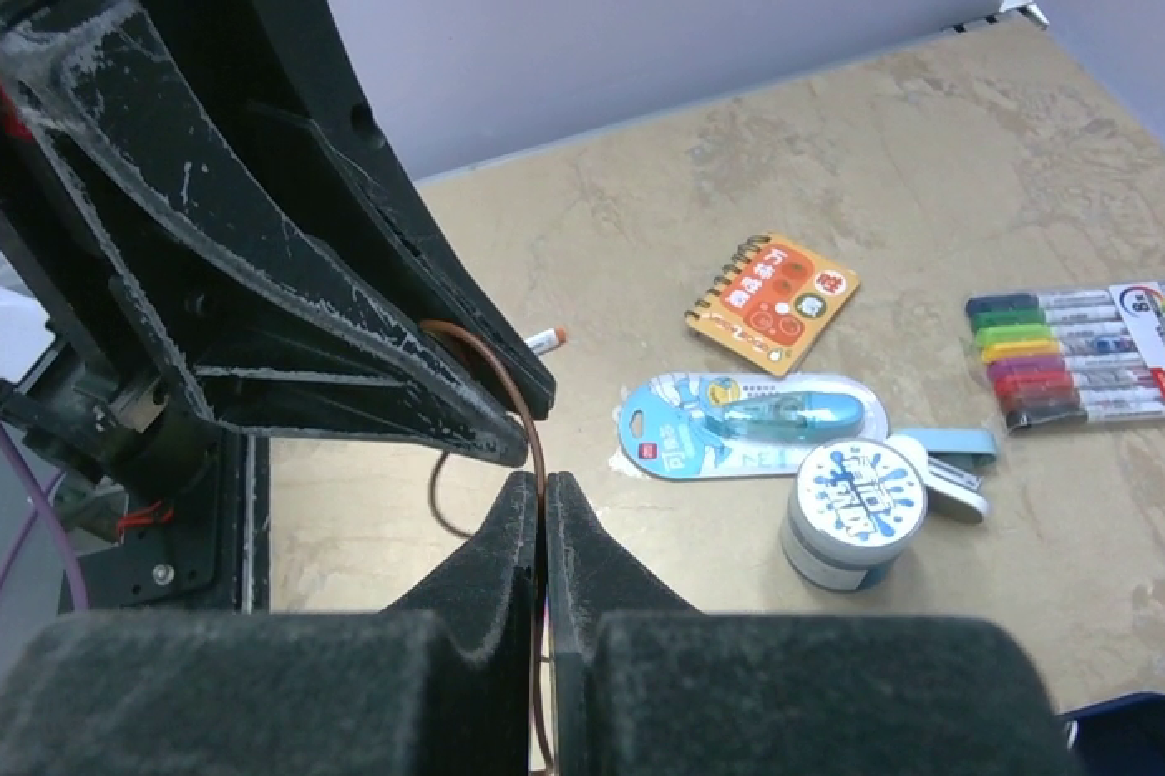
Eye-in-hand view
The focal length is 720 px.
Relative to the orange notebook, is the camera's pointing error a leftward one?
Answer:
yes
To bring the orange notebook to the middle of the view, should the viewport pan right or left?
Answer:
right
